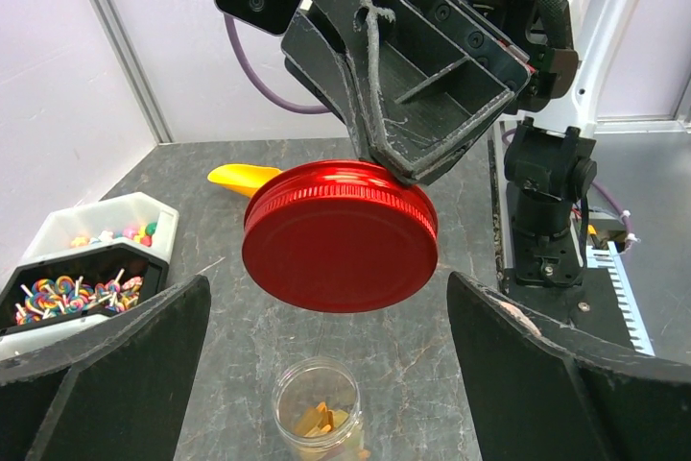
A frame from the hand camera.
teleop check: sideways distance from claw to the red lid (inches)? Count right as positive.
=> 0.2
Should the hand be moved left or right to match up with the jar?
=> left
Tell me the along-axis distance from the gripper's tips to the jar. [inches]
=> 1.4
